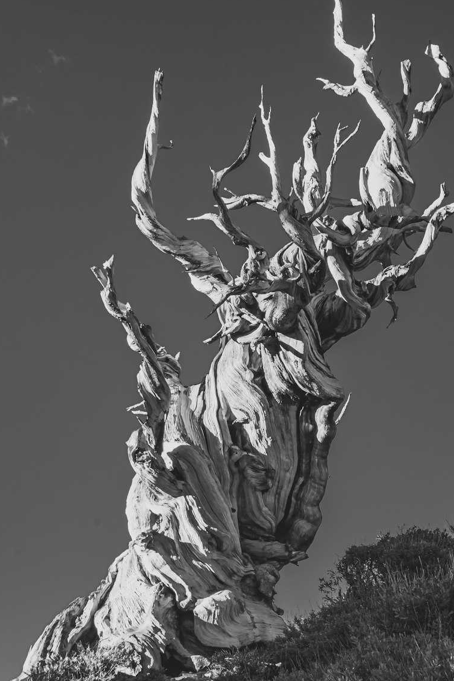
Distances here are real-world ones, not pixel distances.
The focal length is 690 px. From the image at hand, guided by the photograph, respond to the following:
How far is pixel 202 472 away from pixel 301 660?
3.22 metres

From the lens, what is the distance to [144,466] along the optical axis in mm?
8357

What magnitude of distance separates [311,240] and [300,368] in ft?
5.65

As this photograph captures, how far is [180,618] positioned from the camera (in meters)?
7.34

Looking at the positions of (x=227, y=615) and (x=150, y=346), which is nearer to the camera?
(x=227, y=615)

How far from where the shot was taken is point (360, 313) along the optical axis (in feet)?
33.6

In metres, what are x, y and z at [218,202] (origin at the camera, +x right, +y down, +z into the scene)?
(-0.11, -1.76, 8.95)

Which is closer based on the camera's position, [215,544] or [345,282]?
[215,544]

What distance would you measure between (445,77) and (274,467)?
7.18 metres

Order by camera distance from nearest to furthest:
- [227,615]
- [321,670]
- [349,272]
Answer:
[321,670] → [227,615] → [349,272]

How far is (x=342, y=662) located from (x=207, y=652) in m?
3.34

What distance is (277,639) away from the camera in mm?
6430

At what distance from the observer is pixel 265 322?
942 centimetres

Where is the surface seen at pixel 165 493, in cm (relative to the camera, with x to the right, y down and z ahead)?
(-75, 185, 834)

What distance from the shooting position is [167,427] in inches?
364

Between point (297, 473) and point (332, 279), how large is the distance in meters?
3.12

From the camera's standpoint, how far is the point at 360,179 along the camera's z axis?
36.7 ft

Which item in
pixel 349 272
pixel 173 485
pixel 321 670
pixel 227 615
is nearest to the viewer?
pixel 321 670

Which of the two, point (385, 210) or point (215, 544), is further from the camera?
point (385, 210)

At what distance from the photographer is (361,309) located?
10.1m

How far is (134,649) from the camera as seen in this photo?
21.9 feet

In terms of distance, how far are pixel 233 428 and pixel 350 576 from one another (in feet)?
8.21

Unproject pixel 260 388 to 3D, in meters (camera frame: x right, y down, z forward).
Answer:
(0.47, 0.67, 9.56)
